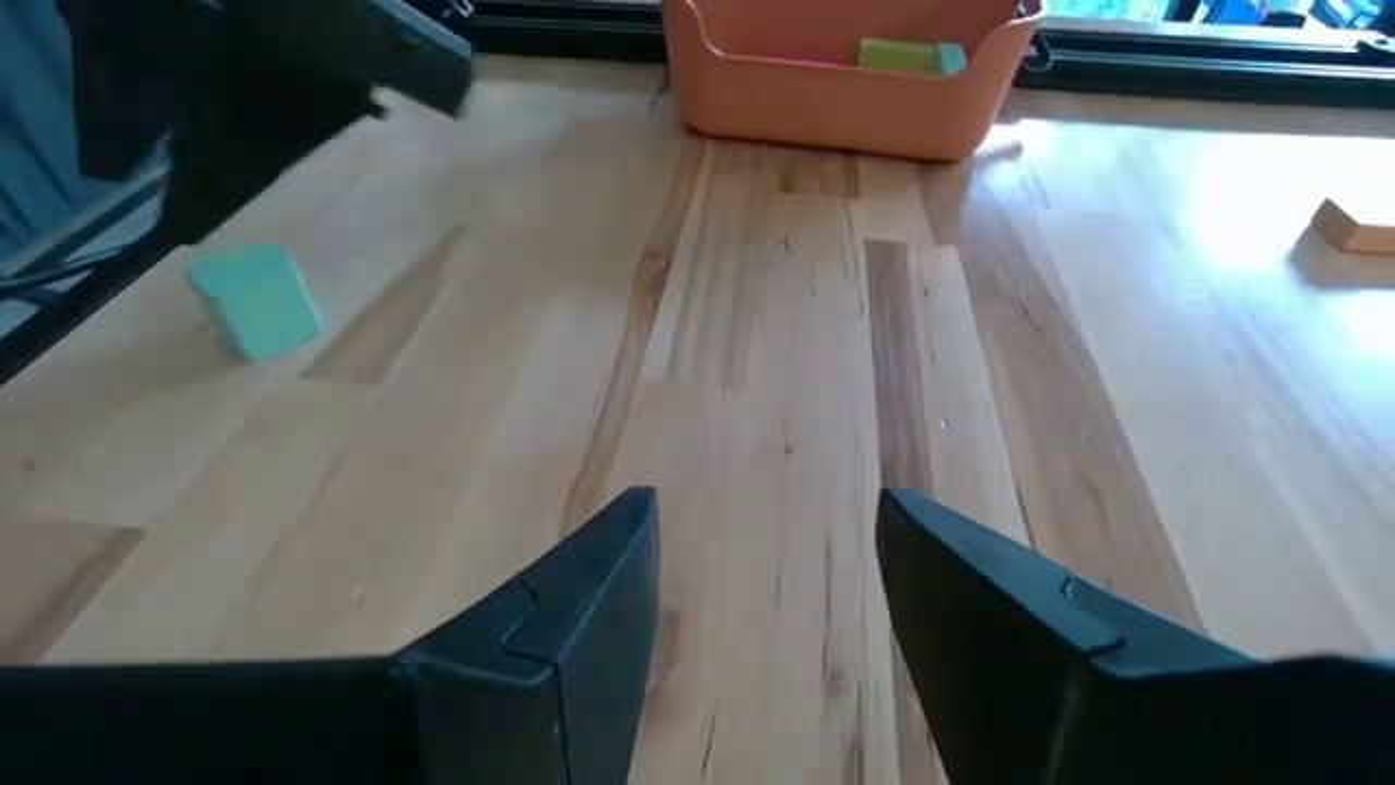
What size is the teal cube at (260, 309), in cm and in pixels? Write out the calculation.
Actual span ≈ 4.0 cm
Edges: (232, 252), (281, 351)
Span in the image = sqrt((281 - 232)^2 + (351 - 252)^2) = 110 px
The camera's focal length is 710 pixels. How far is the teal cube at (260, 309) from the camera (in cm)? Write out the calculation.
Depth = focal length * actual span / span in the image = 710 * 4.0 / 110 = 25.8 cm
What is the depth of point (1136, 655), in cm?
5.8
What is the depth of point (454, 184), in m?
0.37
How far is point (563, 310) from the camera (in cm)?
29.5
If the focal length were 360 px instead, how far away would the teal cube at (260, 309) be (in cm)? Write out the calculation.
Depth = focal length * actual span / span in the image = 360 * 4.0 / 110 = 13.1 cm
